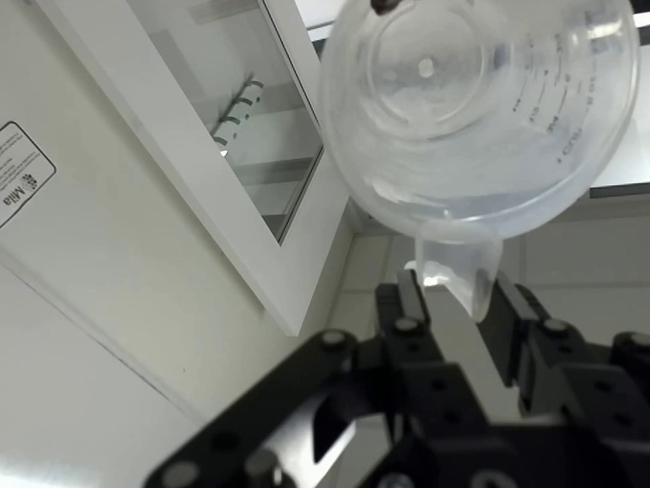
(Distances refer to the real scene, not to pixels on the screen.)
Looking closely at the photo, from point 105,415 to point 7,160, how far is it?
83.6cm

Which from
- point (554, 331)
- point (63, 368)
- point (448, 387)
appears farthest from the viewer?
point (63, 368)

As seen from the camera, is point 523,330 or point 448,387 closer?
point 448,387

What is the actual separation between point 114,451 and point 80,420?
0.17 m

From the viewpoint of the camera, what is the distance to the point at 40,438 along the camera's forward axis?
4.808ft

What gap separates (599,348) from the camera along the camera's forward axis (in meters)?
0.12

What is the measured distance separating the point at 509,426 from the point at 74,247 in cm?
177.4

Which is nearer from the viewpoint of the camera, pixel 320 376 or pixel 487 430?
pixel 487 430

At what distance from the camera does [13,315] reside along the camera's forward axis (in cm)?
145.7

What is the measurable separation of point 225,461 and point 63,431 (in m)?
1.71

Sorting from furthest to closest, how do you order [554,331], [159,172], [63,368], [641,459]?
[159,172]
[63,368]
[554,331]
[641,459]

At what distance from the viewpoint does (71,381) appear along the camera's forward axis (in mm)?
1562

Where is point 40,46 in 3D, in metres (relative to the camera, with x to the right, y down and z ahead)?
(-0.887, -0.618, 1.615)

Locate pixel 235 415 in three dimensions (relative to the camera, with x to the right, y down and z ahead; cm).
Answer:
(-1.7, 3.3, 9.7)

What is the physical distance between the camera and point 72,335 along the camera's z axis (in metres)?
1.59

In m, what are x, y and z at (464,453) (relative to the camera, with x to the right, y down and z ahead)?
(0.022, 0.032, 0.076)

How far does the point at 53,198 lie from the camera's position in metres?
1.62

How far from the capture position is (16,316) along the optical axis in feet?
4.80

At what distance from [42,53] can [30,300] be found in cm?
77.3

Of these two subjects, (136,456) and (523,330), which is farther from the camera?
(136,456)

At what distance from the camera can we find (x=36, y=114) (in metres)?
1.59

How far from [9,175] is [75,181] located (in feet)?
0.65

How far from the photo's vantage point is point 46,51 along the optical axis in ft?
5.35
